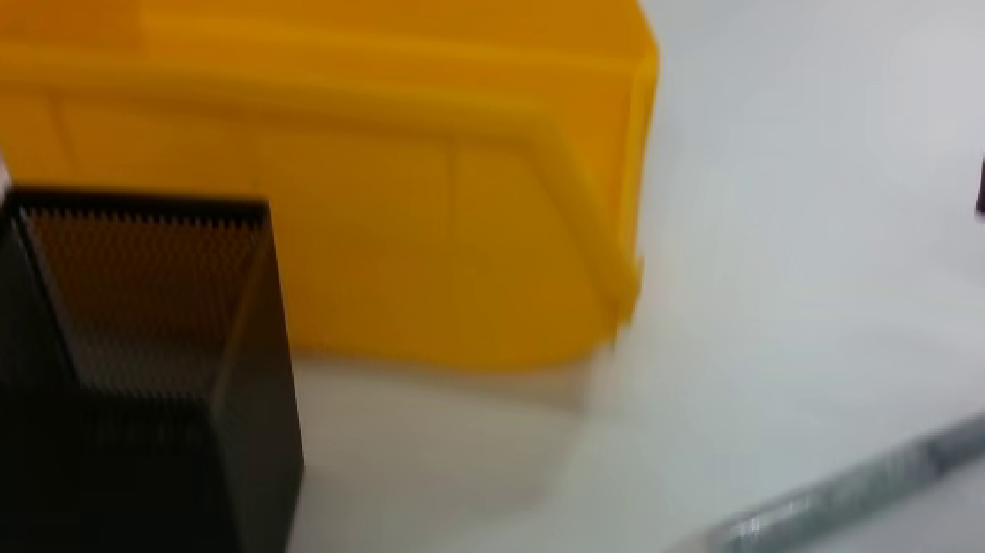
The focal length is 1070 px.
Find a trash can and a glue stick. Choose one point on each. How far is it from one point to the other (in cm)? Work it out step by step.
Trash can: pixel (333, 158), depth ≈ 32.8 cm
Glue stick: pixel (828, 511), depth ≈ 34.8 cm
Offset in the image plane ≈ 19.2 cm
Depth offset = 34.8 − 32.8 = 2.0 cm
Straight-line distance = √(offset in the image plane² + depth offset²) = √(19.2² + 2.0²) = 19.3 cm
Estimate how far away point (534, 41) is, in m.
0.425
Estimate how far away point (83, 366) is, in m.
0.334
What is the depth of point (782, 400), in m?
0.392
